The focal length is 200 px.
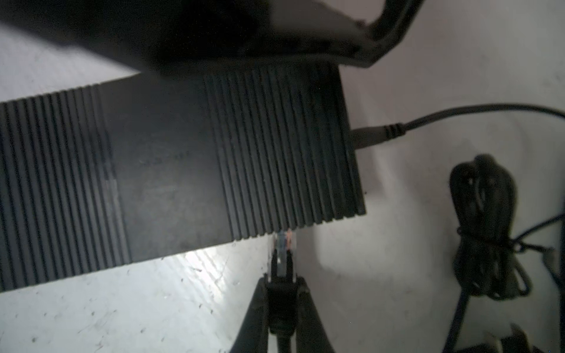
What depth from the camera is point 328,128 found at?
0.07 m

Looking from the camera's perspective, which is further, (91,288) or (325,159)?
(91,288)

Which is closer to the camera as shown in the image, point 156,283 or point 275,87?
point 275,87

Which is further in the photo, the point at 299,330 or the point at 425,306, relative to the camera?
the point at 425,306

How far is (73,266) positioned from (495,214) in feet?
0.54

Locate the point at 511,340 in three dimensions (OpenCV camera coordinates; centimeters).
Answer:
(11.4, 7.8, 9.8)

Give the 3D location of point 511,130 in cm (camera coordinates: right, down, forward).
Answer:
(11.6, -2.0, 10.0)

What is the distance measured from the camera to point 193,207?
2.98 inches

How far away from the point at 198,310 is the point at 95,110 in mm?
95

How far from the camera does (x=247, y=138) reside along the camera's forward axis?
3.00 inches

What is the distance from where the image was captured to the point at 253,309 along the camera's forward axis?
7.3 cm

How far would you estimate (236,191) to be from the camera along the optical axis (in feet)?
0.25

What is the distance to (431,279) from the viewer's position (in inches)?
3.92

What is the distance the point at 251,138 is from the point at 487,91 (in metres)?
0.12

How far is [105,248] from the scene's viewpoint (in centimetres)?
7.6

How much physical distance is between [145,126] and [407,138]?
0.389ft

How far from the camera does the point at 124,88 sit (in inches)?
3.07
